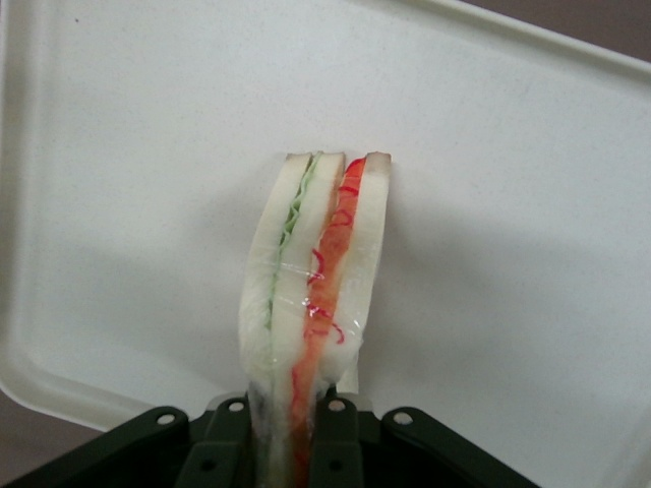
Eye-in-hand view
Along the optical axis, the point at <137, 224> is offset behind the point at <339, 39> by 3.2 cm.
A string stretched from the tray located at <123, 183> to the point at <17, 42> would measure 7.7 cm.
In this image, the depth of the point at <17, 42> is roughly 18.5 cm.
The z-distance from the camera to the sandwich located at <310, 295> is 13.4 cm.
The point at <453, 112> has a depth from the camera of 17.9 cm.
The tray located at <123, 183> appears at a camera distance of 20.0 cm.
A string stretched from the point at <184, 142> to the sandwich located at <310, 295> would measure 11.0 cm.
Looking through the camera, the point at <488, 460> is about 9.3 cm away.
